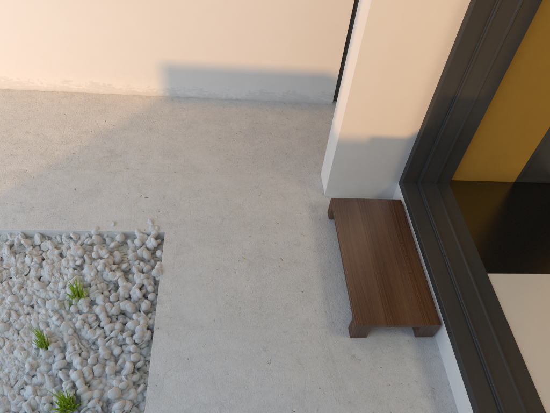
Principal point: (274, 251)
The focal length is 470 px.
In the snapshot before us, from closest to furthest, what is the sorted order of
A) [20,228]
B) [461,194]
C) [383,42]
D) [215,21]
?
1. [383,42]
2. [20,228]
3. [461,194]
4. [215,21]

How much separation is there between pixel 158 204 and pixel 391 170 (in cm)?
115

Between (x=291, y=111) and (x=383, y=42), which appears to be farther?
(x=291, y=111)

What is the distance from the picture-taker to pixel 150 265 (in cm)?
211

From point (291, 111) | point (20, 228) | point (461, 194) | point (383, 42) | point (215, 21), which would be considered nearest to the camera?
point (383, 42)

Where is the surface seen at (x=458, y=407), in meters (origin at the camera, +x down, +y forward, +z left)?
(0.58, 1.76, -0.68)

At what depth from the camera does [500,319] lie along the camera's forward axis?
188 centimetres

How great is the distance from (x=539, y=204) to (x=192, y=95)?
201 centimetres

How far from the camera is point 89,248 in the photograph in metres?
2.13

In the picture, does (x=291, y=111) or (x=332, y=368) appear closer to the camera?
(x=332, y=368)

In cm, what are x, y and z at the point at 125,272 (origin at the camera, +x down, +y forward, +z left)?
(9, 209, 66)

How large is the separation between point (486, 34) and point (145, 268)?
1.63 m

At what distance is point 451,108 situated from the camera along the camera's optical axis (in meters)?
2.01

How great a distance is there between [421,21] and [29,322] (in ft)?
6.18

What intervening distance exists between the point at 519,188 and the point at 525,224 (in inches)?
10.2

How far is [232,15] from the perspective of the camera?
250cm

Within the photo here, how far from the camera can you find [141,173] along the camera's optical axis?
7.91ft

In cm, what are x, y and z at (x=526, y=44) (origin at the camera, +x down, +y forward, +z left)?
(-81, 185, -98)

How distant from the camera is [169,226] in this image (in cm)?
221

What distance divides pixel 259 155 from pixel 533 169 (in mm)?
1411

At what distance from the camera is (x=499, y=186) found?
2403mm

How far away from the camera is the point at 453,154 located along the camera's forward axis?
7.28 ft

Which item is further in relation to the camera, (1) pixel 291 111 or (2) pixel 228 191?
(1) pixel 291 111
